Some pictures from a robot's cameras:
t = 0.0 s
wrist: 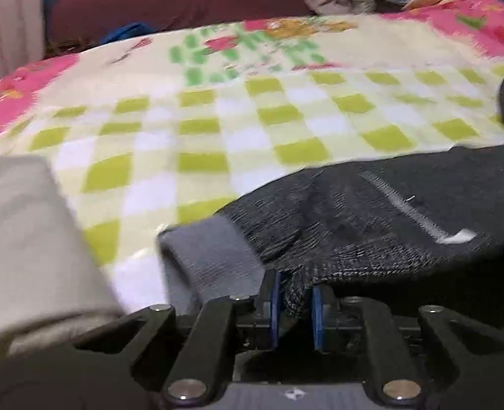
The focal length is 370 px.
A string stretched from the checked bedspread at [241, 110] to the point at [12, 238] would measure 36 cm.
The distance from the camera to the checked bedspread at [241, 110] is 51 cm.
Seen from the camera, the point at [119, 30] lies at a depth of 168 cm.
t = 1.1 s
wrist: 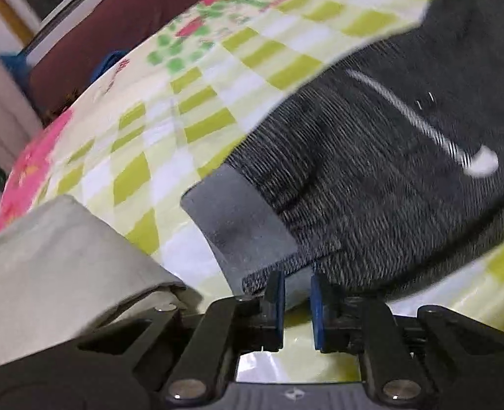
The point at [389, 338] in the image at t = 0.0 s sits 8 cm from the camera.
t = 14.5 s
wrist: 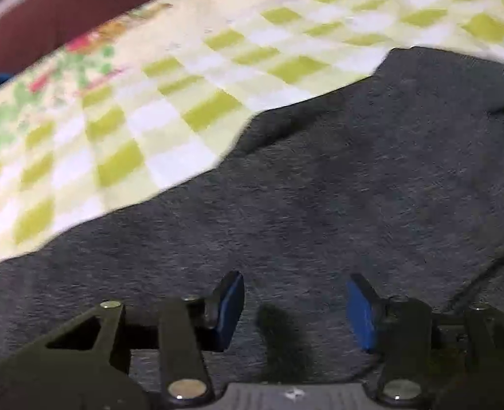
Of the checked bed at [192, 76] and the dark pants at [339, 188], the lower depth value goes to the dark pants.
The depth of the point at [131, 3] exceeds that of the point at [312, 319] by 158 cm.
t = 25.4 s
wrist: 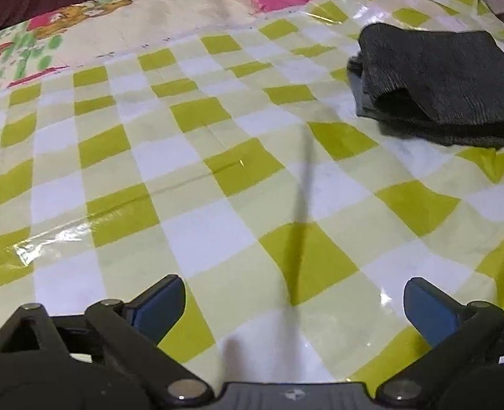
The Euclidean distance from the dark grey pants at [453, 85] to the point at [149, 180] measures 34 cm.
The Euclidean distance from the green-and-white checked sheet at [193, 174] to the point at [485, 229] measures 23 cm.
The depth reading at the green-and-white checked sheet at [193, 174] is 31 cm.
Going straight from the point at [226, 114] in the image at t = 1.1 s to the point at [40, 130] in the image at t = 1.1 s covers 206 cm.
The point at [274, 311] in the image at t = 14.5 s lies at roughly 16 cm from the camera.
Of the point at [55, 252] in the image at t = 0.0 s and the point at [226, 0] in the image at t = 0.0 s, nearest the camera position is the point at [55, 252] in the image at t = 0.0 s.
